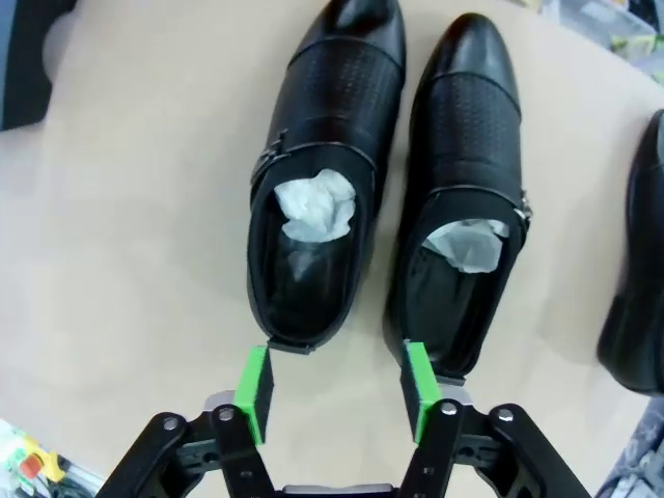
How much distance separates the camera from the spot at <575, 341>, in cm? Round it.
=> Estimated at 31 cm.
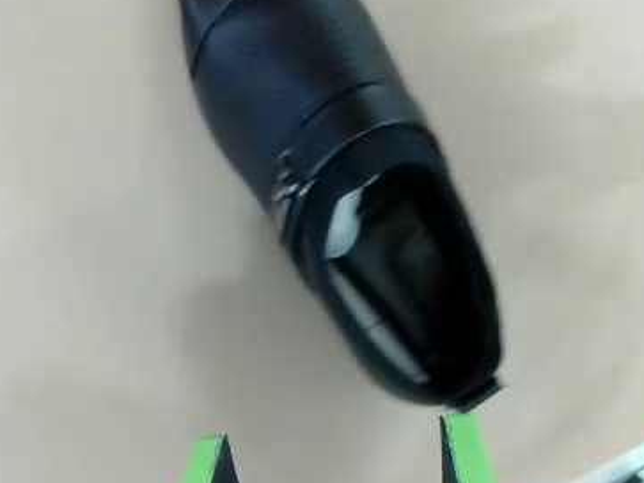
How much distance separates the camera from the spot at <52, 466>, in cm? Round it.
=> Estimated at 34 cm.
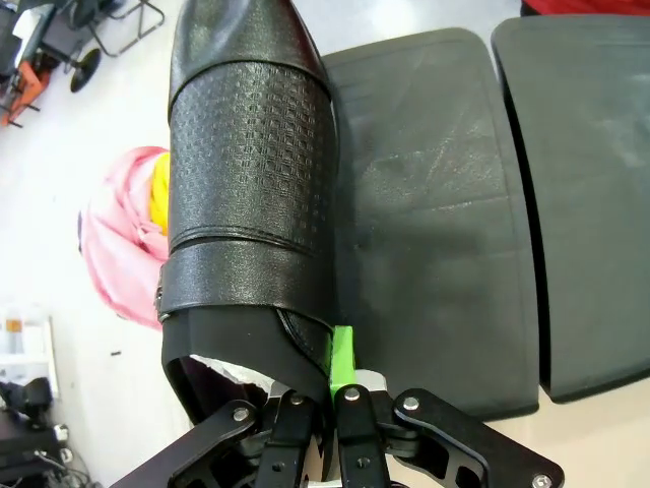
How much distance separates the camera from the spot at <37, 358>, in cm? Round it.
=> Estimated at 169 cm.
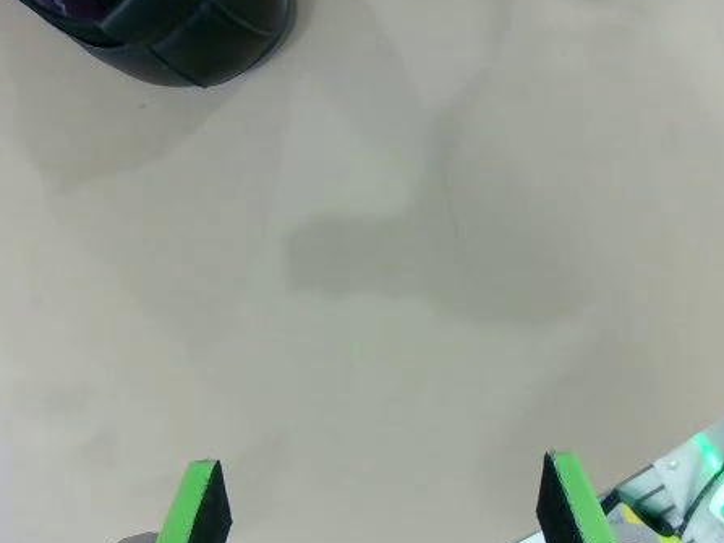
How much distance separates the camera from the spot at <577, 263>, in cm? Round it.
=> Estimated at 25 cm.
